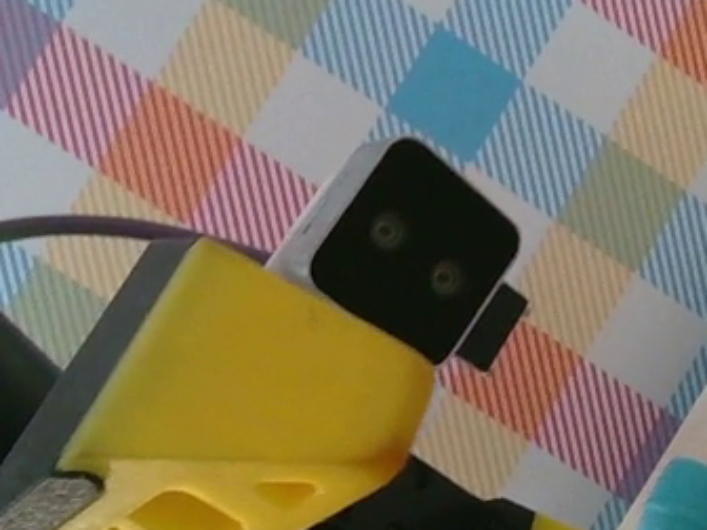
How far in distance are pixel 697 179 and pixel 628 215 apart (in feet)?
0.237

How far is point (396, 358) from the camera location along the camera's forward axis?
9.2cm

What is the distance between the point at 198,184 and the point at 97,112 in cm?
10.2

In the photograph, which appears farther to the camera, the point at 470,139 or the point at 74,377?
the point at 470,139

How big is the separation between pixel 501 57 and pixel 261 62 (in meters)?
0.206

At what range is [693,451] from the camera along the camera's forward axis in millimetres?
592

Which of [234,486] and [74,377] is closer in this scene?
[234,486]

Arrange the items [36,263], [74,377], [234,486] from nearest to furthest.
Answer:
[234,486] → [74,377] → [36,263]

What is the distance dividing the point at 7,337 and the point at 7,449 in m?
0.031

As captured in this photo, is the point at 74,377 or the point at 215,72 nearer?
the point at 74,377

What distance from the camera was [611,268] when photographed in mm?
718

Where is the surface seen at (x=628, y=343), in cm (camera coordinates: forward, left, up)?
(71.4, -24.3, -7.0)

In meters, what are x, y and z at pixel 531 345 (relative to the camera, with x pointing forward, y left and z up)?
(0.712, -0.156, -0.071)

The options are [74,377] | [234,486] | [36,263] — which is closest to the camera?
[234,486]

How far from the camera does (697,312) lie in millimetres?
718

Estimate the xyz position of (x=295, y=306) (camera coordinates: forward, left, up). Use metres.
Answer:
(0.098, 0.007, -0.005)

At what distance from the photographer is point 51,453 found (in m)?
0.098

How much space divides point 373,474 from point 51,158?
0.679 m

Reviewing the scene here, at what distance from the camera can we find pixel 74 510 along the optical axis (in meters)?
0.096

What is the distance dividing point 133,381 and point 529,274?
646 millimetres

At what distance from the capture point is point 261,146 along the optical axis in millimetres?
713

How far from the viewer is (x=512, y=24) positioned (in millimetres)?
724

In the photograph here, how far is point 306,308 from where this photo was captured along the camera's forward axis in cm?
9.8
